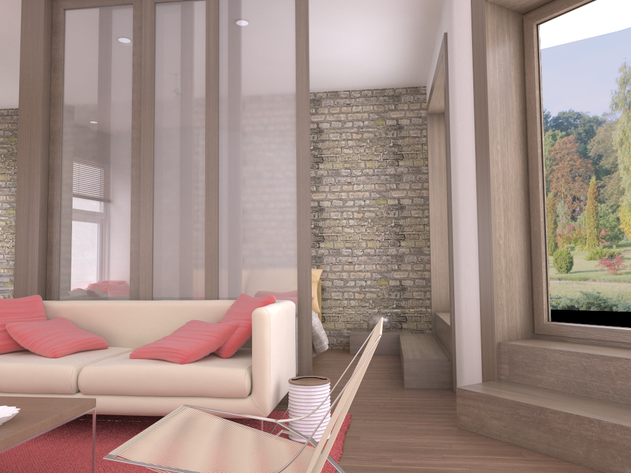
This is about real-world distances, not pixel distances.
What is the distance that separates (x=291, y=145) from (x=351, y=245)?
9.54ft

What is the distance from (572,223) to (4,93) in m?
6.75

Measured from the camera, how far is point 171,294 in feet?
13.7

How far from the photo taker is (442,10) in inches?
187

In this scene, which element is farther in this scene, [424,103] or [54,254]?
[424,103]

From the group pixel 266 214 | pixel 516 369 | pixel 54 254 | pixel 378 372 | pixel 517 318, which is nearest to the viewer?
pixel 516 369

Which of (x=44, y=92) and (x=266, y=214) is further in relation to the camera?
(x=44, y=92)

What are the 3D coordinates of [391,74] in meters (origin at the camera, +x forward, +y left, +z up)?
(6.39, -0.89, 1.89)

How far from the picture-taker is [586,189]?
3449 millimetres

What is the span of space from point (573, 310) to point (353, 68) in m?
3.77

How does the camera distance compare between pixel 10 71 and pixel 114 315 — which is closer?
pixel 114 315

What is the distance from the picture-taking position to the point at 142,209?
4.23m

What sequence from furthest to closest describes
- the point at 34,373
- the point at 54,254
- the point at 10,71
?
the point at 10,71
the point at 54,254
the point at 34,373

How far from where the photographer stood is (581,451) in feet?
8.64

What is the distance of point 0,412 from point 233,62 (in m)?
2.93

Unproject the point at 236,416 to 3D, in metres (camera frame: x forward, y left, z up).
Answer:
(2.94, 0.42, -0.97)

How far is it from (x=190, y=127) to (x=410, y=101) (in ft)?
11.4

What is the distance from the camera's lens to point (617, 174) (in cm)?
329

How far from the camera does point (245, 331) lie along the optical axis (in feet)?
10.9

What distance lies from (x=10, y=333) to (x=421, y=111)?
5.13 meters

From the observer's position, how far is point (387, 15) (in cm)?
491

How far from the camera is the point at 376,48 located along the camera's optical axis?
5644 mm

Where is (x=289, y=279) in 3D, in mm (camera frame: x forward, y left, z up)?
(4003, 192, -318)
